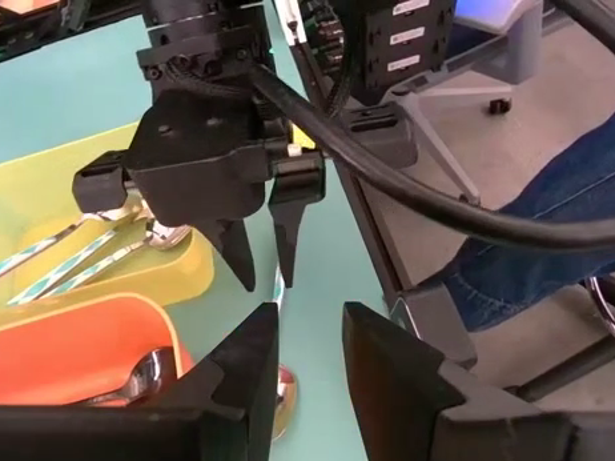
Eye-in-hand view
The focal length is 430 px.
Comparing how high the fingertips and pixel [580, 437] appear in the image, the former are higher.
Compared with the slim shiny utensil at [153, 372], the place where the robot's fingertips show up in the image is higher.
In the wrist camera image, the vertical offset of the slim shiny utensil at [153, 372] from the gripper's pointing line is 11.0 cm down.
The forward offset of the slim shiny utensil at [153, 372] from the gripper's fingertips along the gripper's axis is 12.6 cm.
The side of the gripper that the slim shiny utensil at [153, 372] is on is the left.
